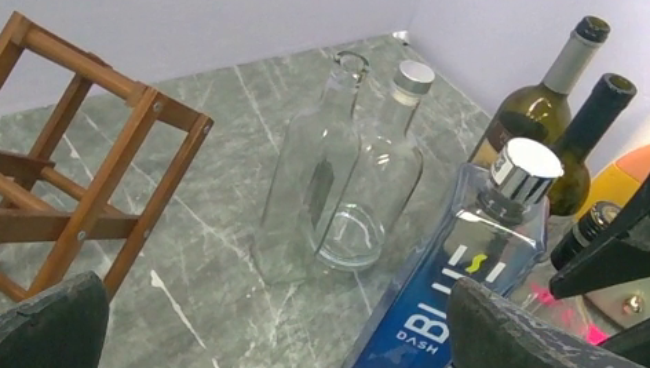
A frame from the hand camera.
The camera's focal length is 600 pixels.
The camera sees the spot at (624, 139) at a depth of 855 millimeters.
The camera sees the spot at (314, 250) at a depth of 617 millimeters.
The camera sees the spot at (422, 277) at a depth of 386 millimeters.
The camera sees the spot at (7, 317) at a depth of 103 millimeters.
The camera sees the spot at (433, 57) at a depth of 1077 millimeters.
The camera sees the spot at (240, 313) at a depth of 576 millimeters.
